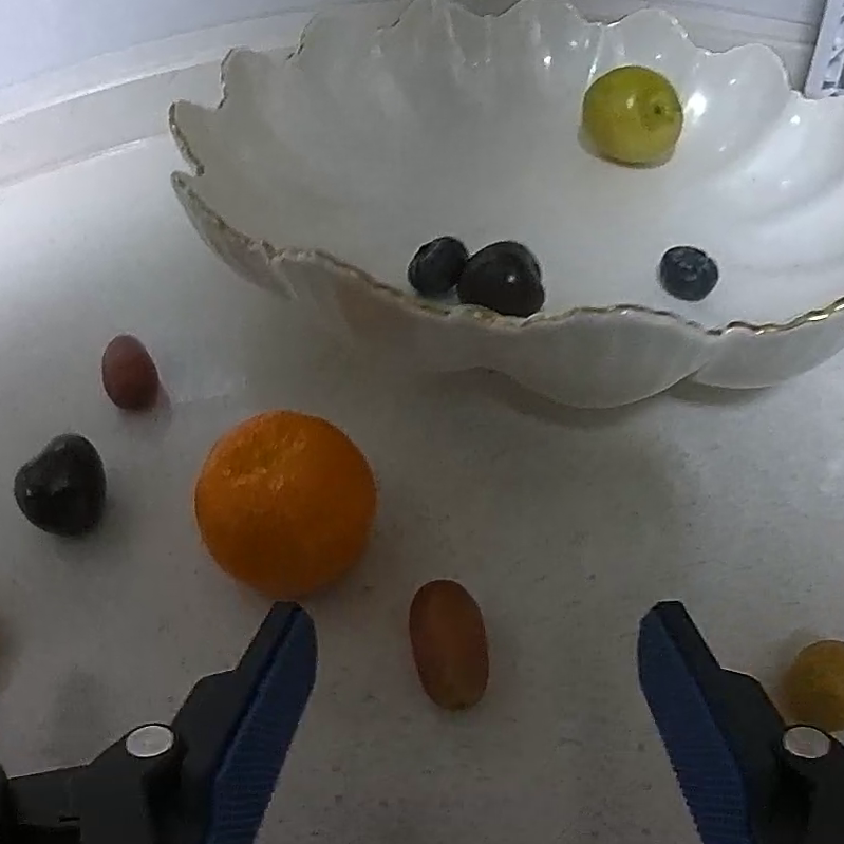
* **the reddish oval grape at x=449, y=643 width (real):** 2 cm.
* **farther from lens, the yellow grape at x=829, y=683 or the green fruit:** The green fruit.
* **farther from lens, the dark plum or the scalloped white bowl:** The dark plum.
